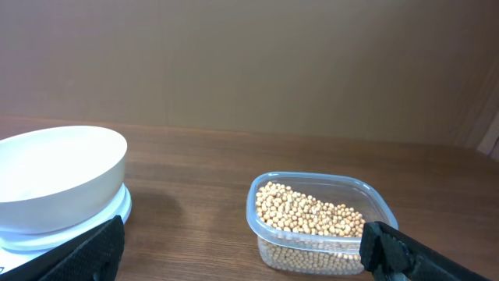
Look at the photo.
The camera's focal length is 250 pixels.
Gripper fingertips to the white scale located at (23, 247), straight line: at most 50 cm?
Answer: Yep.
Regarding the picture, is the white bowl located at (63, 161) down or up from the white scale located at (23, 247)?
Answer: up
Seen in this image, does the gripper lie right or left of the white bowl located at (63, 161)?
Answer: right
